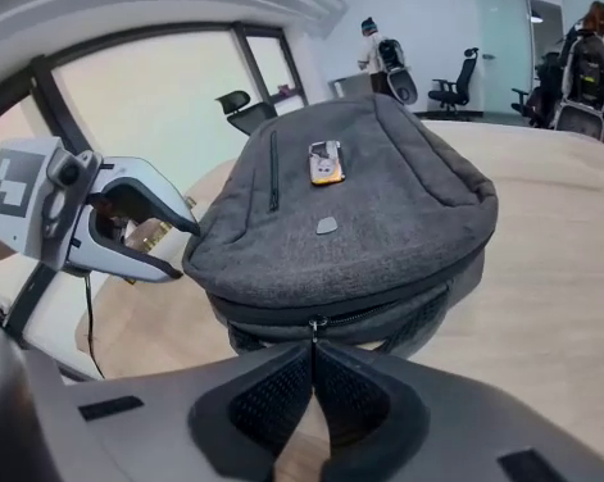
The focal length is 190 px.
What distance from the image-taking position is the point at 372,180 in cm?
21.4

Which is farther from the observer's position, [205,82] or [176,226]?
[205,82]

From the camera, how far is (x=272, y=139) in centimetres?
30.9

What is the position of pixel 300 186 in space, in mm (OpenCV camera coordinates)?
(-2, -71, 249)

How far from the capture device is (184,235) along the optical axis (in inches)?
14.10

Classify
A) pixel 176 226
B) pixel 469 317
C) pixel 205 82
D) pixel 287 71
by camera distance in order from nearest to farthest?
pixel 469 317 < pixel 176 226 < pixel 205 82 < pixel 287 71

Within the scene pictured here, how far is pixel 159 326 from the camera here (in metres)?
0.218

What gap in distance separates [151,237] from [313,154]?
356 mm

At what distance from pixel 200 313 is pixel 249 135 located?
1.386 metres

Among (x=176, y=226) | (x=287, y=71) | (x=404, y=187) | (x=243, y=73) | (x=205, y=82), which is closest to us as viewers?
(x=176, y=226)

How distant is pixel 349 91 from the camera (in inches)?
101.81

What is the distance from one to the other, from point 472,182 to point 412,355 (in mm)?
170

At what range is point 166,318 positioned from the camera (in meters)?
0.224

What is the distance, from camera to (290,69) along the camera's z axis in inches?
80.97

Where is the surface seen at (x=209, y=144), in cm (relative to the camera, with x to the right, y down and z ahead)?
(-70.3, -73.0, 132.8)

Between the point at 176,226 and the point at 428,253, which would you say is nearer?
the point at 428,253

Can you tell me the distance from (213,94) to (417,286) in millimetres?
1854

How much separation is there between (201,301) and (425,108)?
3722 mm

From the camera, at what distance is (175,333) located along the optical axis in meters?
0.200

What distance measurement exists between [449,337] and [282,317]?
0.120 m

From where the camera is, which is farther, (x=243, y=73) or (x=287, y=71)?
(x=287, y=71)

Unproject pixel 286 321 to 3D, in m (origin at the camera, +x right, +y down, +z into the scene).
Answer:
(-0.011, 0.053, 0.123)

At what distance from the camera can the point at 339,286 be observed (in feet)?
0.381
